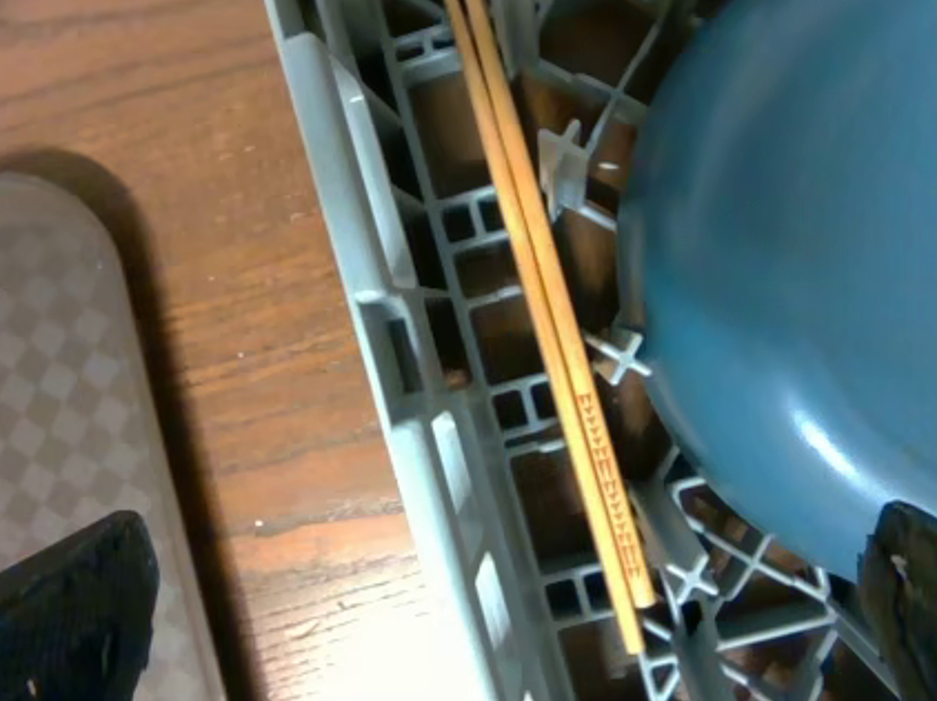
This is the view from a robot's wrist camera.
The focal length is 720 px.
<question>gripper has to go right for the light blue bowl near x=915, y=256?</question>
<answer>yep</answer>
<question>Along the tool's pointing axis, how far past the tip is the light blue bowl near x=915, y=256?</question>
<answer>7.7 centimeters</answer>
